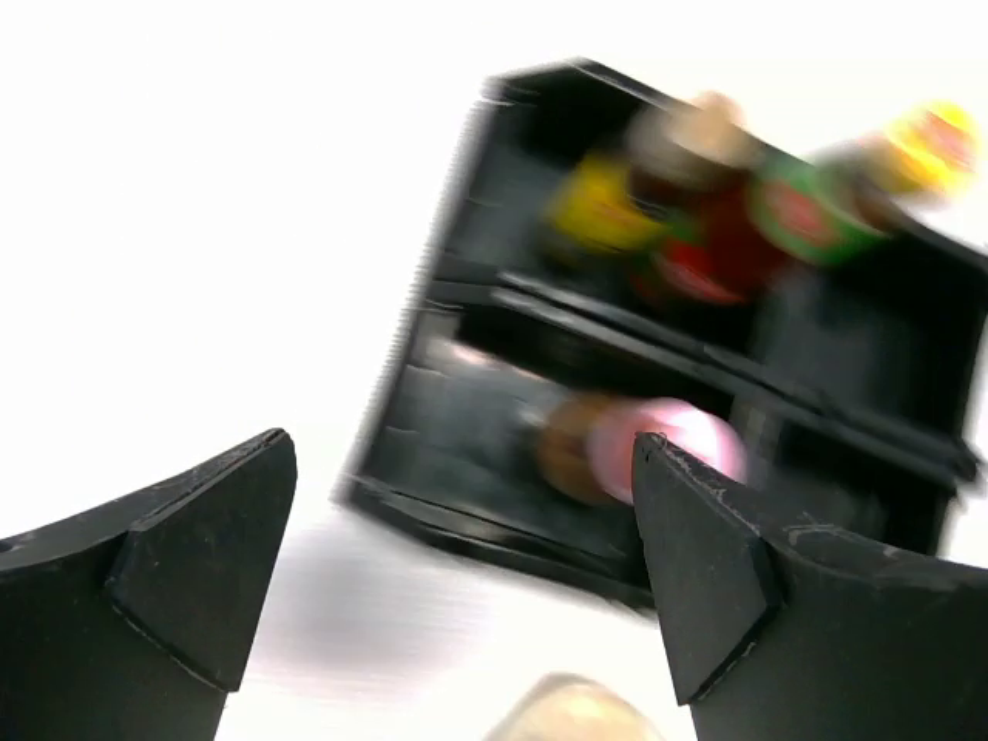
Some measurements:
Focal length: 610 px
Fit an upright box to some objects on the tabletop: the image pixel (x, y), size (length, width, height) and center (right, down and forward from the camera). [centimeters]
1. beige round object: [697, 144], [6.8, 3.3, 15.4], [6.5, -9.9, 29.4] cm

